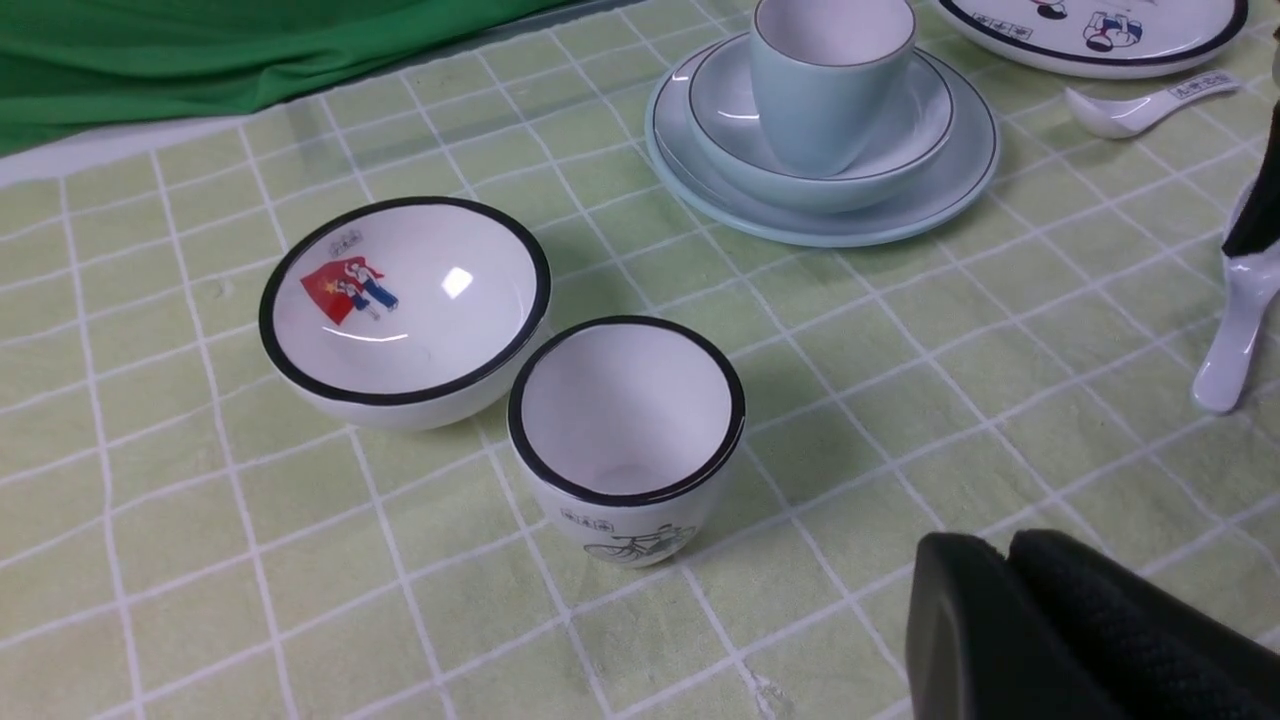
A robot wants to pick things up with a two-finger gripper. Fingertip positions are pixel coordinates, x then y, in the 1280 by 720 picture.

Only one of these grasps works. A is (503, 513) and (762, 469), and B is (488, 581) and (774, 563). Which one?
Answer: A

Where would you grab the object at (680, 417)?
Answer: [[498, 467], [756, 456]]

